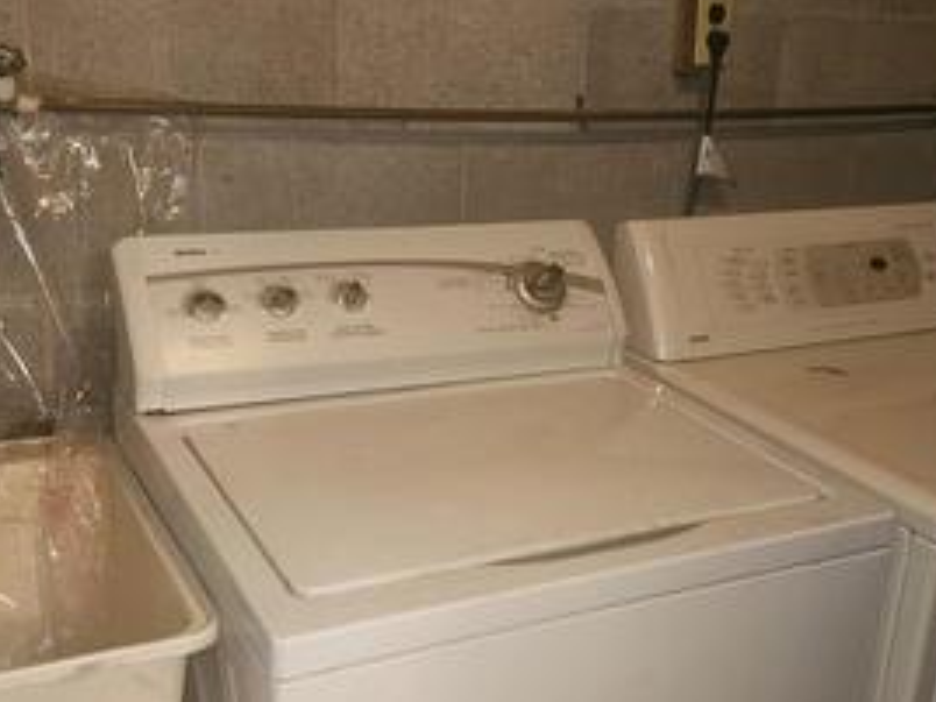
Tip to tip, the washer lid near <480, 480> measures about 0.57 meters.
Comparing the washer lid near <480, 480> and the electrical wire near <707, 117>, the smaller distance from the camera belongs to the washer lid.
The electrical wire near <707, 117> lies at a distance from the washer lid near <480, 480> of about 0.85 meters.
